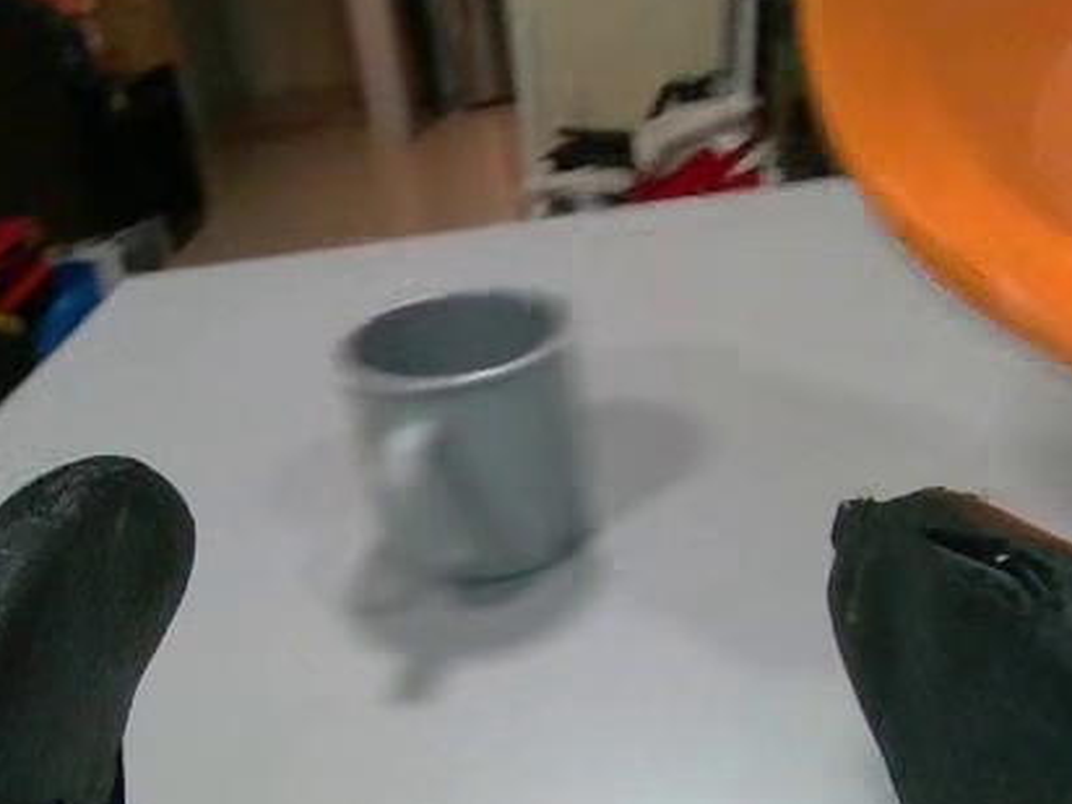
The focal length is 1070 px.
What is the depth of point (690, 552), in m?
0.357
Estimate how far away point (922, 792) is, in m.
0.085
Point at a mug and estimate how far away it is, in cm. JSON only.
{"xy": [472, 433], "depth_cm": 32.7}
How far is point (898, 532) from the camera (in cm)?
8.8
